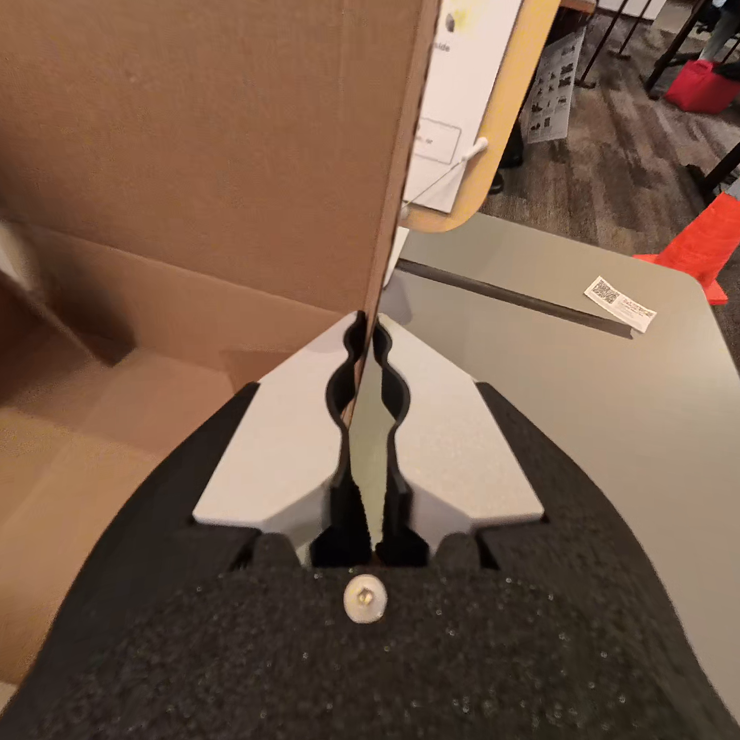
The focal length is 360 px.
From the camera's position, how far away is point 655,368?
0.430 metres

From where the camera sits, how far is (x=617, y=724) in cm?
4.1

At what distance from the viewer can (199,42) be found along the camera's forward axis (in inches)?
5.25

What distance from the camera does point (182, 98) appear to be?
15.2 centimetres

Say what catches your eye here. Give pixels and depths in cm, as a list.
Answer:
- board (477, 85): 26.9 cm
- lid (199, 108): 15.4 cm
- box floor (60, 456): 28.6 cm
- orange cone (731, 210): 125.5 cm

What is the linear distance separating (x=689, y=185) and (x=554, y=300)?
268.8 centimetres

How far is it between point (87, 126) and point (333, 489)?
0.225 meters

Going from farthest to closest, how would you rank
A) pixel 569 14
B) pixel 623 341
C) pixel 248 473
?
pixel 569 14, pixel 623 341, pixel 248 473

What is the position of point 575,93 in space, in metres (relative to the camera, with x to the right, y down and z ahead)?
(1.654, -2.232, 2.768)

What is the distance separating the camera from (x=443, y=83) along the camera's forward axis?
272 mm

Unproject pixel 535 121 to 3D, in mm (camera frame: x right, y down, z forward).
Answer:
(899, -1354, 1874)

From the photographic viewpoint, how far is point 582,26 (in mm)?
1558

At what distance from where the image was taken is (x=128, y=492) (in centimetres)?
28.0

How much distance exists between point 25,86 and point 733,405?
2.170ft

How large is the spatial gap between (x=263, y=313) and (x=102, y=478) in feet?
0.588

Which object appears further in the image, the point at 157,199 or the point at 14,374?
the point at 14,374

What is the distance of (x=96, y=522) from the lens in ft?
0.878

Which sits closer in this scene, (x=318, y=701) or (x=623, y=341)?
(x=318, y=701)
